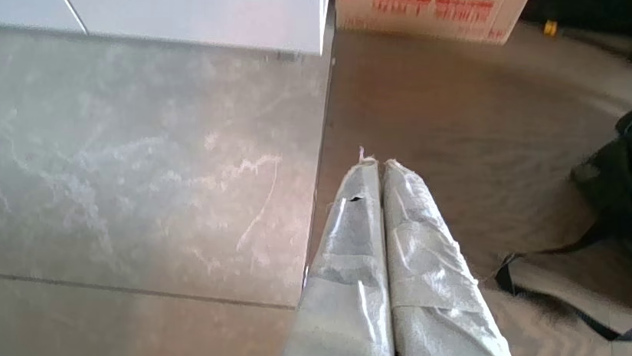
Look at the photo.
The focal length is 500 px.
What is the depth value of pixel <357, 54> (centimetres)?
I'd estimate 87.3 cm.
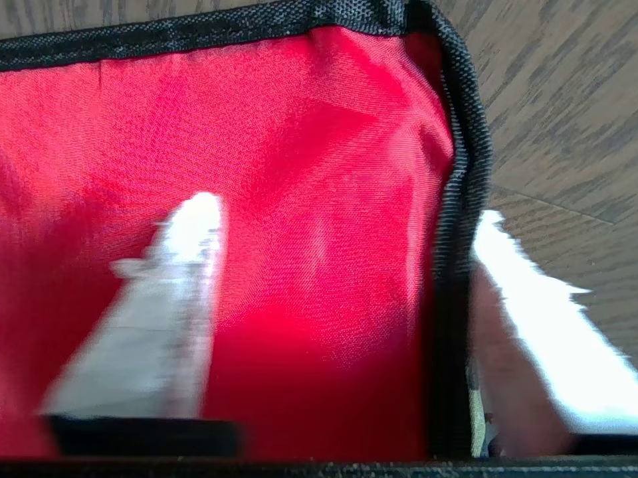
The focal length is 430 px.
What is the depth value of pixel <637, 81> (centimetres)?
I'd estimate 14.4 cm.
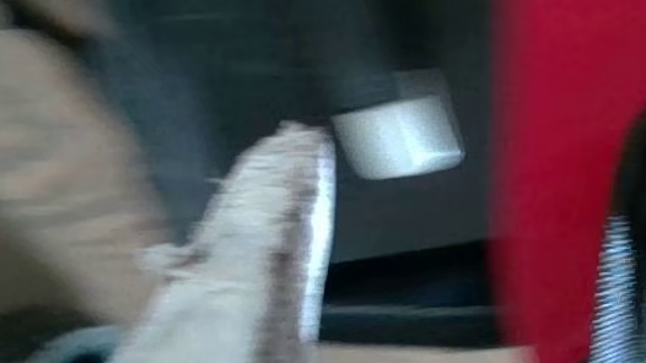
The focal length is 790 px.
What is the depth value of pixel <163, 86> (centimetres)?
I'd estimate 32.6 cm.
